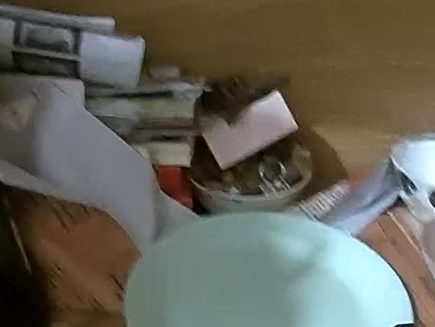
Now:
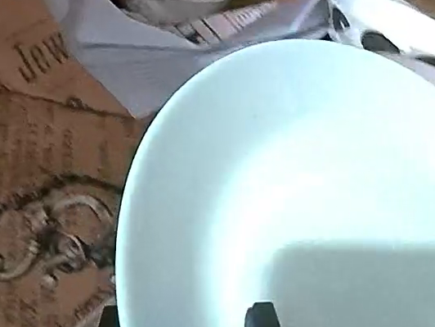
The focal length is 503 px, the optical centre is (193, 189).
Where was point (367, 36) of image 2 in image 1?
[434, 196]
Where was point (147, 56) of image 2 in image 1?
[233, 260]
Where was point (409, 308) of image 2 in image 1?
out of view
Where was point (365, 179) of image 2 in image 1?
out of view
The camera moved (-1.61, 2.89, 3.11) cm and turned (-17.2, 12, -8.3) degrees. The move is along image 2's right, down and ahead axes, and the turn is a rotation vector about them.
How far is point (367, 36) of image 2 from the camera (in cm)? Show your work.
In image 1: (434, 196)
Lens distortion: too large to triangulate
Depth by eye: about 35.4 cm
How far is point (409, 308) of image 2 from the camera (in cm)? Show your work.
In image 1: out of view, so can't triangulate
Depth by eye: about 15.9 cm
